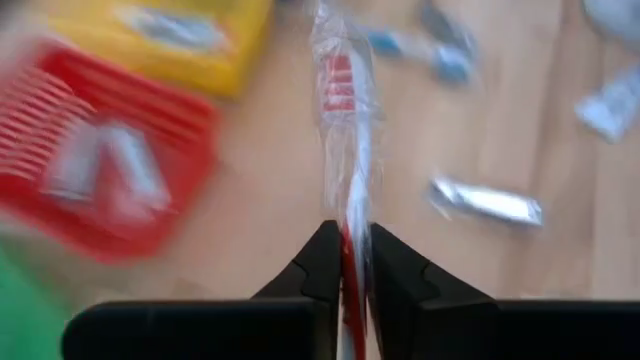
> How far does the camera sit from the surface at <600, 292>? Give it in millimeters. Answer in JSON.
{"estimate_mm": 224}
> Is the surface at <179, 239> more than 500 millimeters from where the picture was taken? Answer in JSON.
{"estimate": false}
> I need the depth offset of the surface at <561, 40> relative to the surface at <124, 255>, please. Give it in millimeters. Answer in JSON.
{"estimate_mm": 115}
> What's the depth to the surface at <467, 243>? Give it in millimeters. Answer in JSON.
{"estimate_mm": 236}
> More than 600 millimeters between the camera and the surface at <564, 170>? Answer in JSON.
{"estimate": false}
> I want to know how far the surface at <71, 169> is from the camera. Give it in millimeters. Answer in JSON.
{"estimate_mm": 240}
